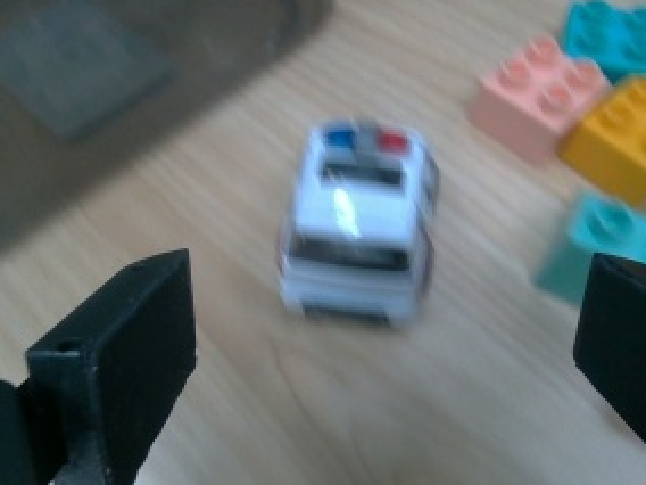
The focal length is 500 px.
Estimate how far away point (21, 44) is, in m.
0.20
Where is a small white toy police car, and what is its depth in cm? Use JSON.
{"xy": [360, 222], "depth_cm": 11.7}
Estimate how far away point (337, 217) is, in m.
0.12
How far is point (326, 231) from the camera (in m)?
0.12
